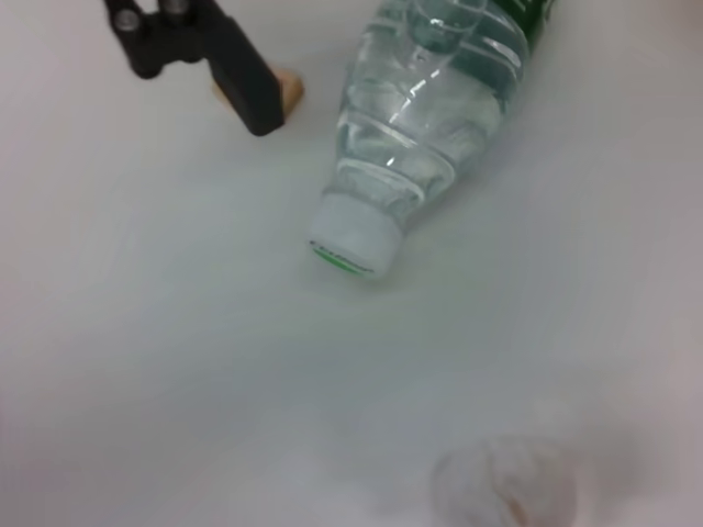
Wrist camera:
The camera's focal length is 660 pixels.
Estimate how far from the lens the surface at (636,481) is.
Options: 36.1 cm | 22.1 cm
Answer: 22.1 cm
Need depth of the surface at (227,149) from the camera.
Options: 51.9 cm | 28.4 cm
Answer: 28.4 cm
Find which of the surface at (579,379) and the surface at (37,258) lies farther from the camera.
Options: the surface at (579,379) | the surface at (37,258)
Answer: the surface at (37,258)
The surface at (153,167) or the surface at (367,85), farther from camera?
Options: the surface at (367,85) | the surface at (153,167)
Answer: the surface at (153,167)
The surface at (32,400) is how far from the camera?
Options: 14.2 cm | 25.7 cm | 7.9 cm | 46.3 cm
Answer: 25.7 cm
distance the surface at (32,400) and the surface at (579,379)
Options: 5.6 cm | 10.6 cm | 2.9 cm | 20.3 cm
Answer: 20.3 cm
